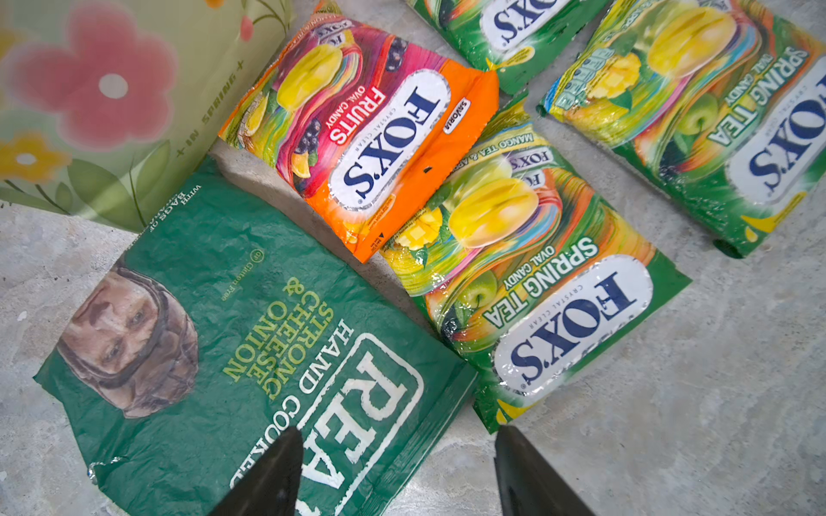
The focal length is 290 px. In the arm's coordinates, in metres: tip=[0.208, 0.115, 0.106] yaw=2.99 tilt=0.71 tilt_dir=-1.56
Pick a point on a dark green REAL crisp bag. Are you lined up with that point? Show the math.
Dark green REAL crisp bag: at (230, 337)
Going straight down, the gripper lands at: (413, 400)
Gap right in the image ≈ -0.117 m
Gap up in the image ≈ 0.036 m
Image right, in the arm's axes = (cos(yaw), sin(yaw)) = (cos(2.99), sin(2.99)) = (-0.989, 0.151)
Image up, in the arm's axes = (-sin(yaw), cos(yaw)) = (-0.151, -0.989)
Move = gap right × image right + gap up × image up = -0.117 × (-0.989, 0.151) + 0.036 × (-0.151, -0.989) = (0.110, -0.053) m
New position = tip + move = (0.208, 0.115) + (0.110, -0.053) = (0.318, 0.062) m
Length of the move = √(0.110² + (-0.053)²) = 0.122 m
Lined up (within 0.02 m)? 0.122 ≥ 0.02, so no
